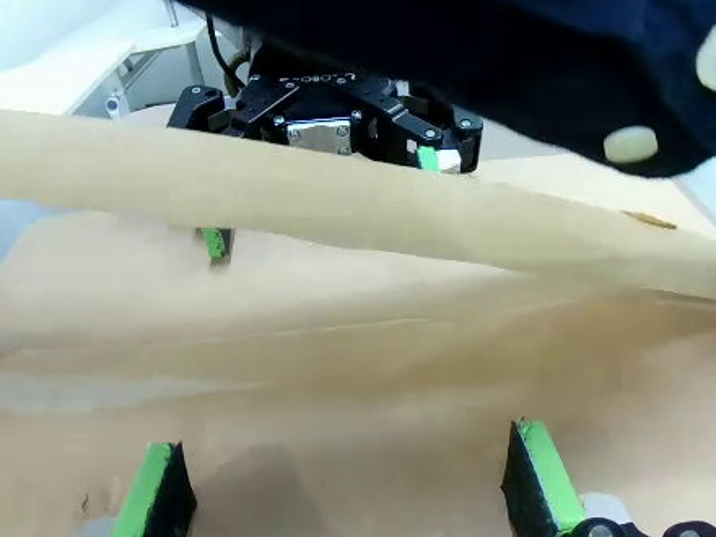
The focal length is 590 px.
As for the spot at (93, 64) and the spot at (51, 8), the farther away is the spot at (51, 8).
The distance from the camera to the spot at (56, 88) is 0.9 meters.
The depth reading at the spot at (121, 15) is 2.2 meters.
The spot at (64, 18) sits 2.0 meters from the camera.
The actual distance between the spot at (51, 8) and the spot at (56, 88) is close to 1.4 meters.
